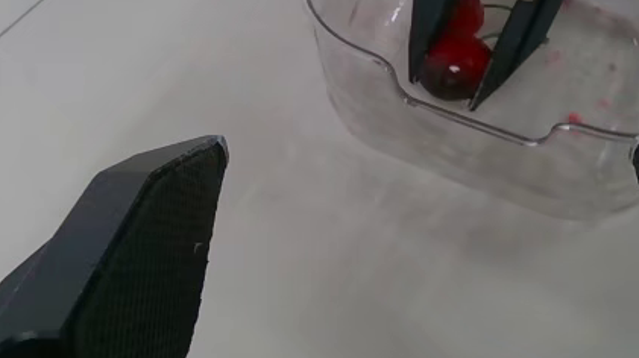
Is the cherry at (x=454, y=58)'s width bigger than 0.05 m? Answer yes or no.
Answer:
No
What is the distance between the camera and the cherry at (x=454, y=58) (metres)? Tell me briefly.
Answer:
From the lens, the cherry at (x=454, y=58) is about 0.245 m away.
